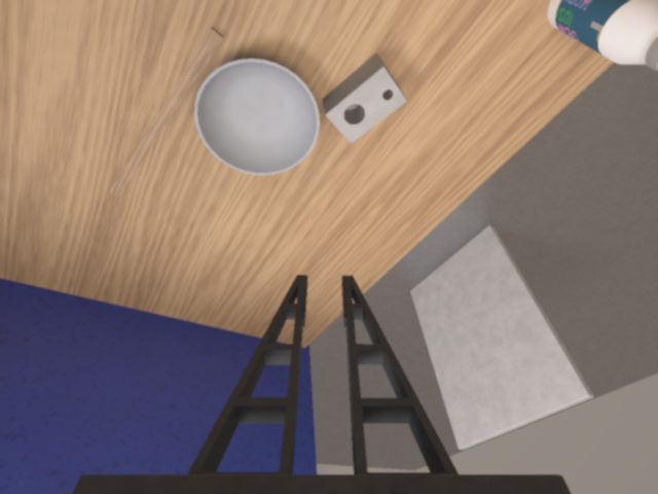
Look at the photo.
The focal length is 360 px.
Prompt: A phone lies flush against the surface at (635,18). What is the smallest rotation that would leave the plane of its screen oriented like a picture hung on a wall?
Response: 18°.

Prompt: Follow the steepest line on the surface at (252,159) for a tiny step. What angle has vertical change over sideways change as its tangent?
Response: 51°.

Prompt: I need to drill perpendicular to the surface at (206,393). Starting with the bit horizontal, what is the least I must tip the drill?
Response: 0°.

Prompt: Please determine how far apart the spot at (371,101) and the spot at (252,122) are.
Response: 13.8 cm.

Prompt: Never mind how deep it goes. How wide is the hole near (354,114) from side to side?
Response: 2.3 cm.

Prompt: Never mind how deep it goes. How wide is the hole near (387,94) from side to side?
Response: 1.1 cm.

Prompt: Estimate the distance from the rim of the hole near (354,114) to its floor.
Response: 3.5 cm.

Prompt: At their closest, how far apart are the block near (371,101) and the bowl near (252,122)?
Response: 0.6 cm.

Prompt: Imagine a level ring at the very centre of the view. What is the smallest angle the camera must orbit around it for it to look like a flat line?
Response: 44°.

